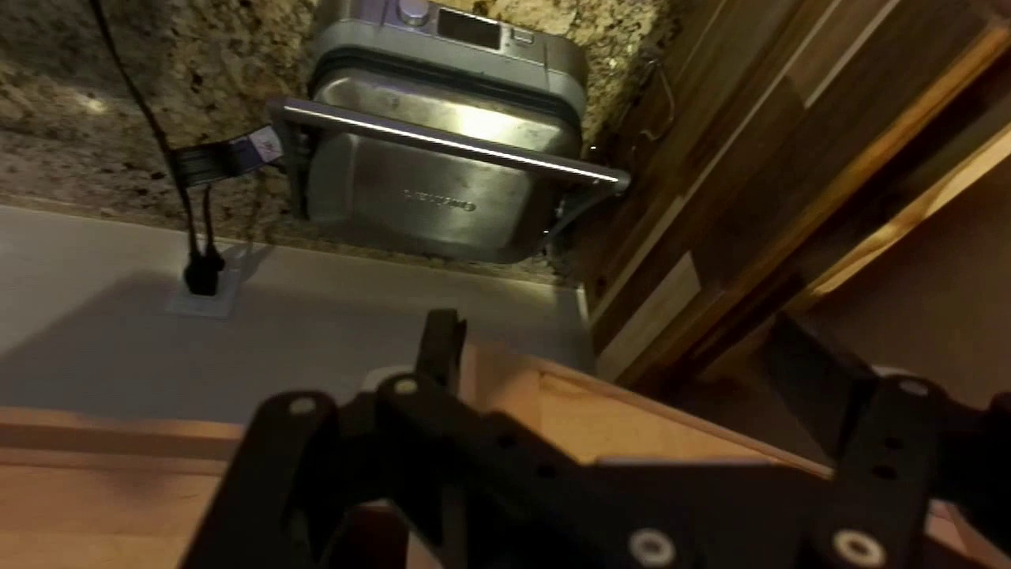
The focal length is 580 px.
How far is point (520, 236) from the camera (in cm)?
67.7
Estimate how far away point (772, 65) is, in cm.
46.0
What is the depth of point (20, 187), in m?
0.699
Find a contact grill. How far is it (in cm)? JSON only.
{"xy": [442, 190], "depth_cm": 59.3}
